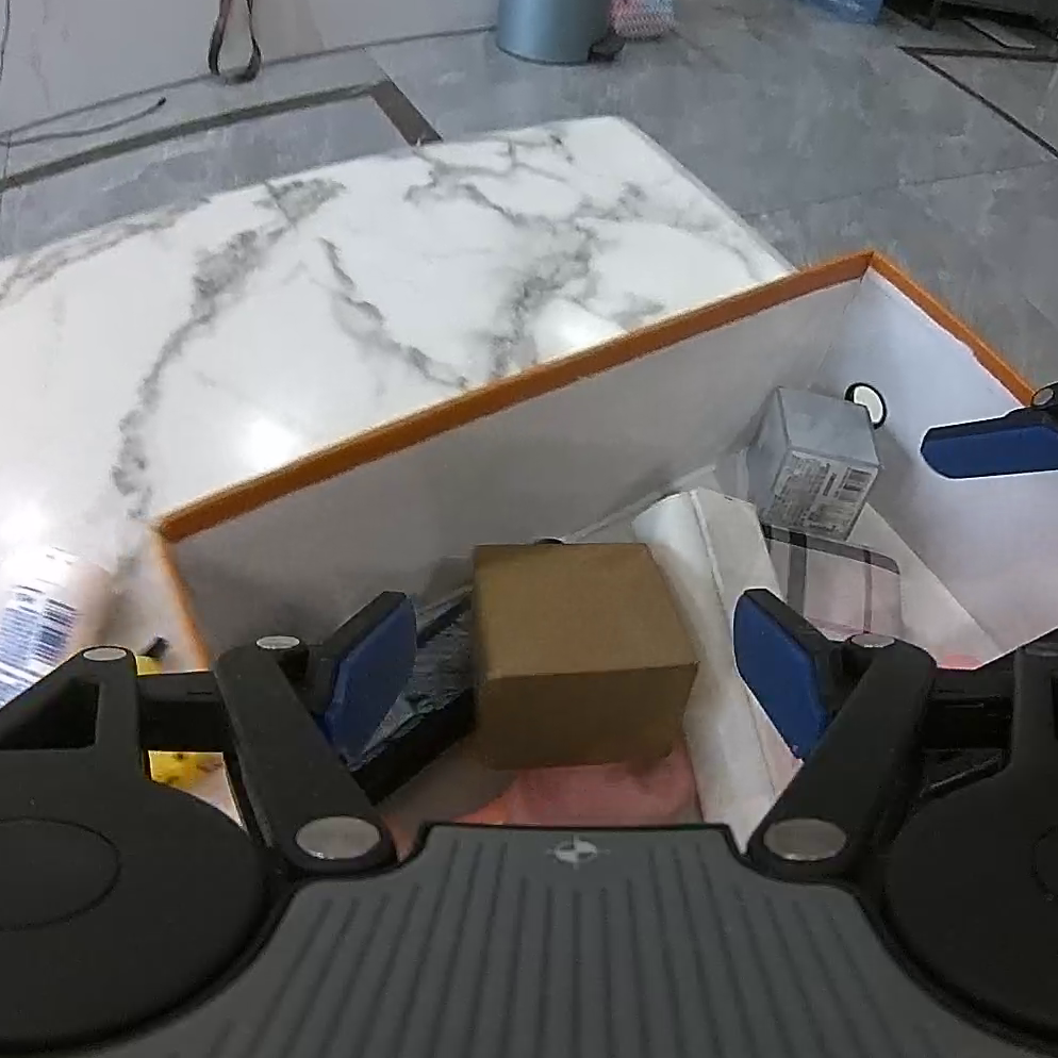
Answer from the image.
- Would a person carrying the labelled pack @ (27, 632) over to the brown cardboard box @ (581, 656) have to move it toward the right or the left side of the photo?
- right
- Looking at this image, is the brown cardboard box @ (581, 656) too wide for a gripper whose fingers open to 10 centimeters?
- nope
